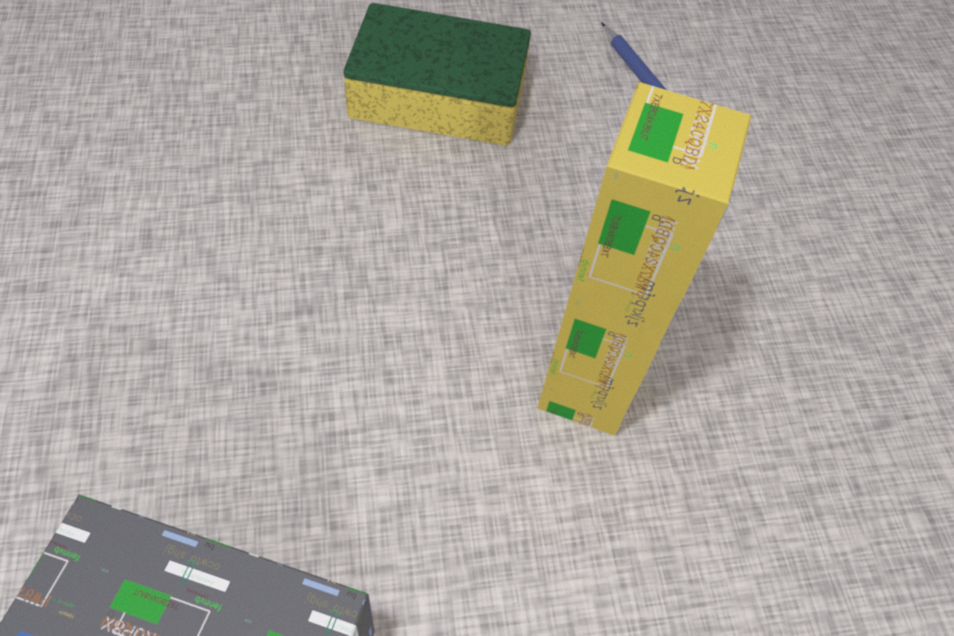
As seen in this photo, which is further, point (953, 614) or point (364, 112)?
point (364, 112)

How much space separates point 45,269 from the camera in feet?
1.57

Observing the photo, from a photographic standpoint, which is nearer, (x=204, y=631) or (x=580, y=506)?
(x=204, y=631)

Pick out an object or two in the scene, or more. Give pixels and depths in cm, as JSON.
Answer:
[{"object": "box", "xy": [642, 249], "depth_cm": 32.0}]

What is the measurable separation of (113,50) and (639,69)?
37.0 centimetres

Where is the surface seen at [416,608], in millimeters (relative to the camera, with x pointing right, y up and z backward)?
(-29, -137, -392)

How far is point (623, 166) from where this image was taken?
29.1 centimetres

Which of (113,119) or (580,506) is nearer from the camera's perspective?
(580,506)

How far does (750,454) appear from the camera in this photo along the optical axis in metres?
0.45

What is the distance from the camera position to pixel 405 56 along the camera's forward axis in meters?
0.54

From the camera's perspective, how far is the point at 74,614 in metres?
0.32

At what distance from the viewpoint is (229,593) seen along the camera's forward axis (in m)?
0.32

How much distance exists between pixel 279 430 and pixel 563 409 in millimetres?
150

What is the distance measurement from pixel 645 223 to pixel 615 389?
4.80 inches

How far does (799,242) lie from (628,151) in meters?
0.28

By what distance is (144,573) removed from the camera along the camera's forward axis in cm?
32.5

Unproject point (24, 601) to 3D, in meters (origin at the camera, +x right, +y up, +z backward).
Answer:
(-0.172, -0.108, -0.316)

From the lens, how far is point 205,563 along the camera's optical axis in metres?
0.33
